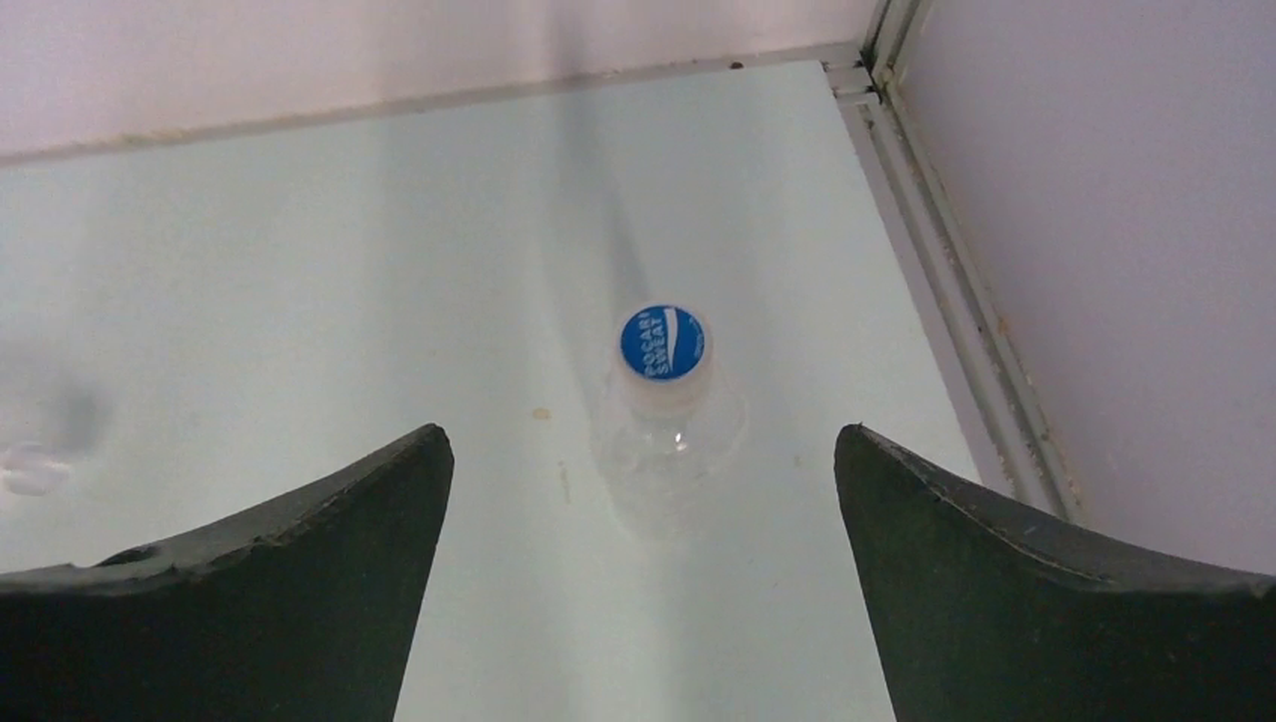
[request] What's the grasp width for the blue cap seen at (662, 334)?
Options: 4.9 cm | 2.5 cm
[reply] 2.5 cm
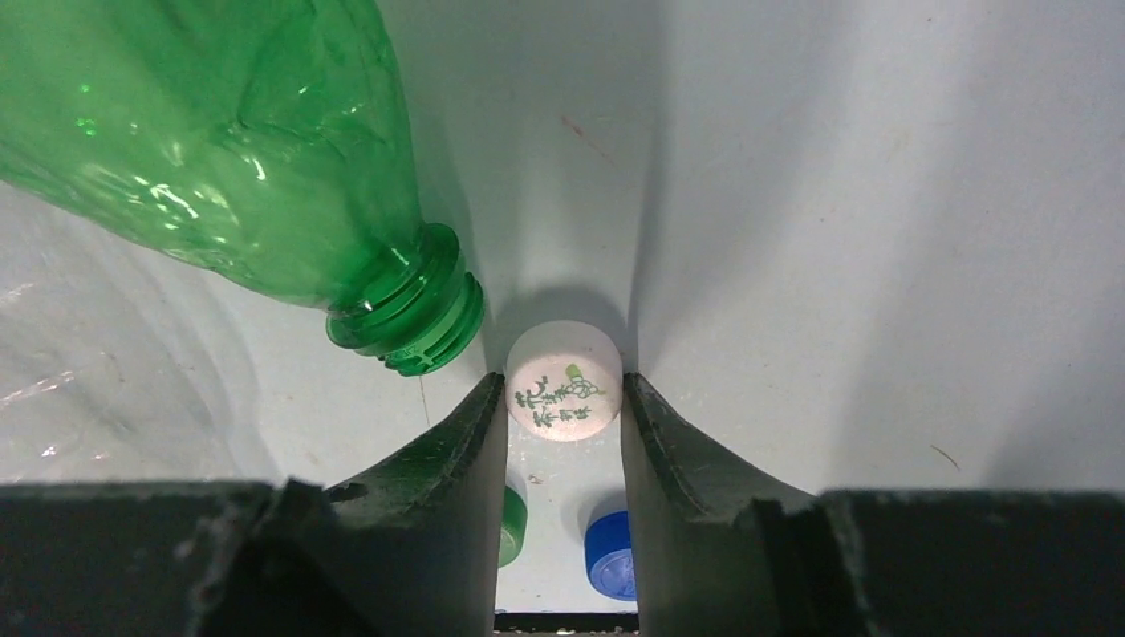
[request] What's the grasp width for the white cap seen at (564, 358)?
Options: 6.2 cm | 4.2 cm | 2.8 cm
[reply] 2.8 cm
